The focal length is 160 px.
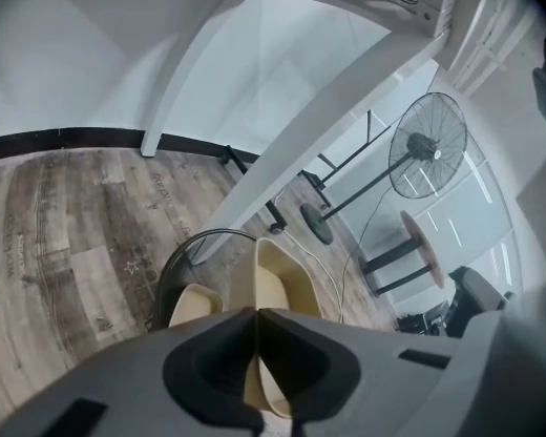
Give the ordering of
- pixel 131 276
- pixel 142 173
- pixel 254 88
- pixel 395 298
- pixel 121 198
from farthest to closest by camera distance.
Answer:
pixel 395 298 > pixel 254 88 > pixel 142 173 > pixel 121 198 > pixel 131 276

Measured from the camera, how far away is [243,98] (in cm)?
66.4

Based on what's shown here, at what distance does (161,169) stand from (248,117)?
537mm

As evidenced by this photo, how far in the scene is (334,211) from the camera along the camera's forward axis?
4.349 feet

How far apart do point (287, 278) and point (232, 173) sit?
832mm

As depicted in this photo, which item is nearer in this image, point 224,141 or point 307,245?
point 224,141

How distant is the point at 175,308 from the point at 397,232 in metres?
2.694

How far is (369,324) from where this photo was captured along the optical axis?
1.061 meters

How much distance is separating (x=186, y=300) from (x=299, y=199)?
129.9 centimetres

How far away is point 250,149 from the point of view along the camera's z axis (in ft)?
3.443

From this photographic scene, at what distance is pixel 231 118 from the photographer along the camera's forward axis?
729mm

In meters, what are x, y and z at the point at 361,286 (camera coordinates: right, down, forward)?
(0.887, 0.648, 1.396)

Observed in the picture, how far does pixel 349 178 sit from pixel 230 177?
204.5cm

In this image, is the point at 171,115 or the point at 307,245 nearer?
the point at 171,115

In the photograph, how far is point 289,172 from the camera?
251 mm

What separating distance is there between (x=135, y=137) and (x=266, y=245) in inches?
28.39

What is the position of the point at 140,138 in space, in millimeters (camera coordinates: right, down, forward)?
(-535, -348, 490)

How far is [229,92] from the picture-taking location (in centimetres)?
59.5

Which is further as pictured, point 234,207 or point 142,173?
point 142,173

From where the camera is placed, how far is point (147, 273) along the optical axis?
32.9cm

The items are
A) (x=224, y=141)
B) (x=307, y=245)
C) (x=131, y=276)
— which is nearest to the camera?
(x=131, y=276)

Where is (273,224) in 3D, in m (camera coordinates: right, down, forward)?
(0.003, 0.029, 0.820)

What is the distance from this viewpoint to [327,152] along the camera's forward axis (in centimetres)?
199.3
